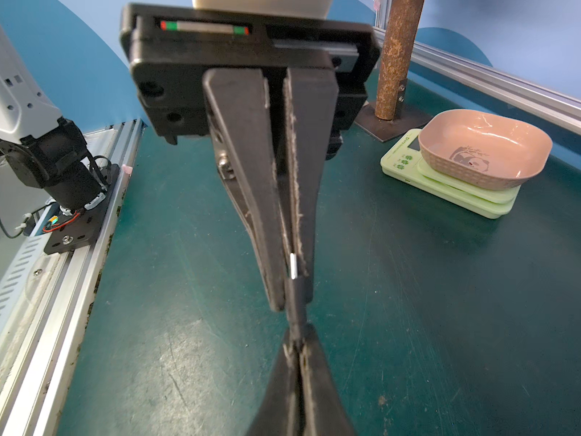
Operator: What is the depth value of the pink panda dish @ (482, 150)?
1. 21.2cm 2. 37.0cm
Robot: 2.
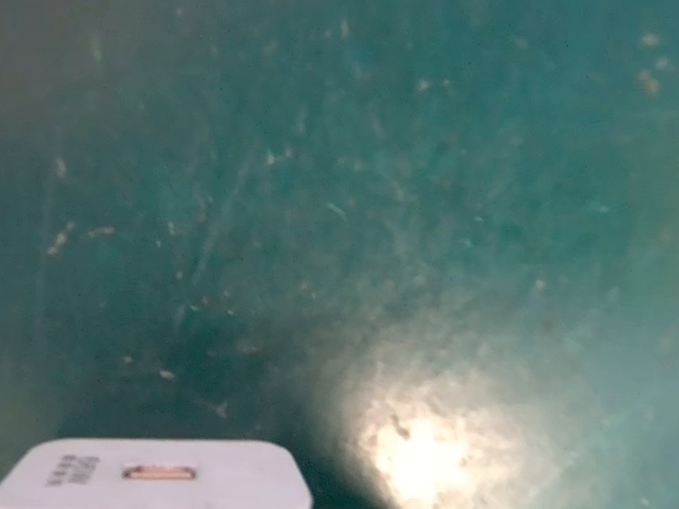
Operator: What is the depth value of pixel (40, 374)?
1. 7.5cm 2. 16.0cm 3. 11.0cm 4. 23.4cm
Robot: 1.
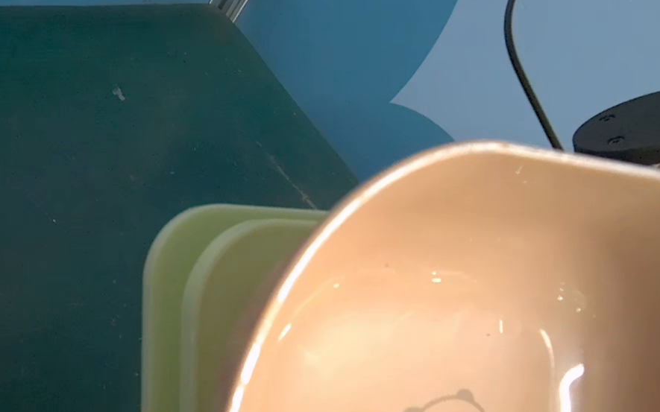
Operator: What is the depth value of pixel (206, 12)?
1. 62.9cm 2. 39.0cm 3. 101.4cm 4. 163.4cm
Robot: 1.
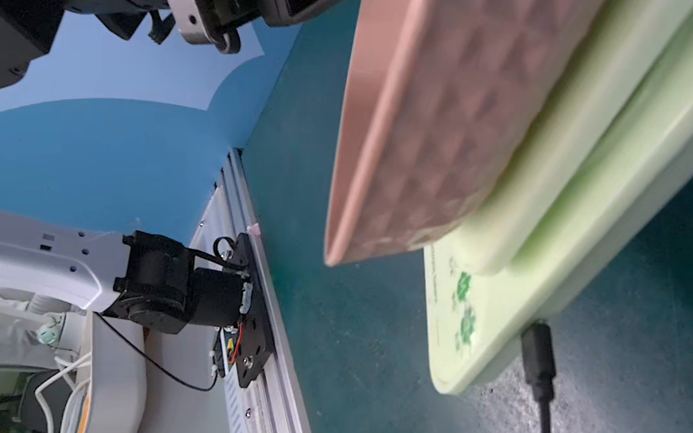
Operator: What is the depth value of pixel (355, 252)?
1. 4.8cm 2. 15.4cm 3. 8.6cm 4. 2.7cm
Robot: 3.
